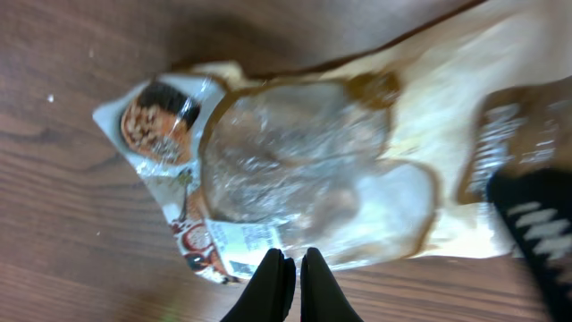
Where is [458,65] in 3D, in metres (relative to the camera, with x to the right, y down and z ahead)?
(0.083, -0.047, 0.139)

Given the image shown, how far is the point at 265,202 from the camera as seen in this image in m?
0.146

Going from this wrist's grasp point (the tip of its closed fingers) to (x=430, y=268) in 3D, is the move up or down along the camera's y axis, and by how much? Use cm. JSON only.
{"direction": "down", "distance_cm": 4.1}

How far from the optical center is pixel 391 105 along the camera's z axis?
140 millimetres

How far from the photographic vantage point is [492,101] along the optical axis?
144 mm

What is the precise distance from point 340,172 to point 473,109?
0.074 m

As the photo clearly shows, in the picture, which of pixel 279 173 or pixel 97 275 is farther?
pixel 97 275

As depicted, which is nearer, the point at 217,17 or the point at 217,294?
the point at 217,17

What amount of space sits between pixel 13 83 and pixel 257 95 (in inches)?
5.26

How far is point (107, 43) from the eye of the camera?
0.463 ft

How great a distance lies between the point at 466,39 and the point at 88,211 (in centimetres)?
23.9

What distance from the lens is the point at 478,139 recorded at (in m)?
0.149

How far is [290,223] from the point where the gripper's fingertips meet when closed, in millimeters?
55

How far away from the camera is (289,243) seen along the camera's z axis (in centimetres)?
15.4

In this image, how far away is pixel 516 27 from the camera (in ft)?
0.438

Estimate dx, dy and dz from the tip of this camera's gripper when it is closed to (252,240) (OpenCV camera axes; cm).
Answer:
(-1.7, 0.7, 5.8)

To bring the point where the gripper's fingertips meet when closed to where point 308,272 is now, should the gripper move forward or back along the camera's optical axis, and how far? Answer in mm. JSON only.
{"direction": "back", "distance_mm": 20}

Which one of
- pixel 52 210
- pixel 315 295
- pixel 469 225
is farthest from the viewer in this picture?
pixel 52 210

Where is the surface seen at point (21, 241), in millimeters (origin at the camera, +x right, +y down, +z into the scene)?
(-186, 55, 201)

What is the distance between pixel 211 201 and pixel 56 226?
0.130 meters

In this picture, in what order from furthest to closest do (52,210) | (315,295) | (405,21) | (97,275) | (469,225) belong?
(97,275)
(52,210)
(469,225)
(405,21)
(315,295)

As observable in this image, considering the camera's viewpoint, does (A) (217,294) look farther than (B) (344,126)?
Yes

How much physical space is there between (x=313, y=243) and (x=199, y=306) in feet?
0.418

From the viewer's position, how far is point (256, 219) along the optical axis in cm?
14.8

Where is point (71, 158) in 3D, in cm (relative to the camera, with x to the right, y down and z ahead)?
(-12.8, -0.2, 17.1)

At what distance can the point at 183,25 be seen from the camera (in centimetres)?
13.7
